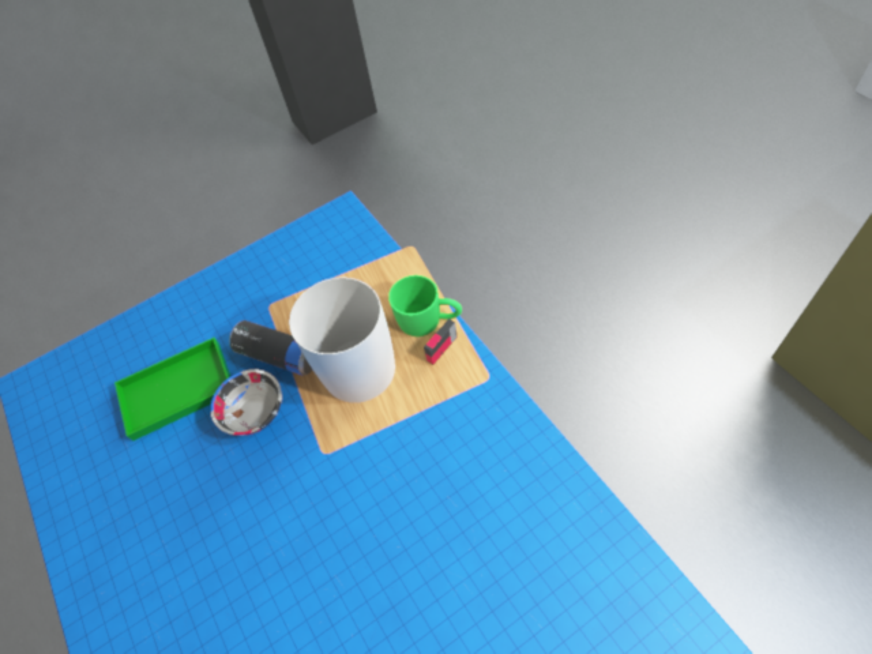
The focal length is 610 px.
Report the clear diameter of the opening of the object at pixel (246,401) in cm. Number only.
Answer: 9.6
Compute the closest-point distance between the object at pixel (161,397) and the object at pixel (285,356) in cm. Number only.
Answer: 2.0
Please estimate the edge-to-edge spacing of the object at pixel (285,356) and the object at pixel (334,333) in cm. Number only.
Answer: 0.7
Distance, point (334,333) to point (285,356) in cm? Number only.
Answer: 8.2
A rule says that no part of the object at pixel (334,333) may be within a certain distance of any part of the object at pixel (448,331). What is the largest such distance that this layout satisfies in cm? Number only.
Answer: 4.6
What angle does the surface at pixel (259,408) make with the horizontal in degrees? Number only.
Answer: 0
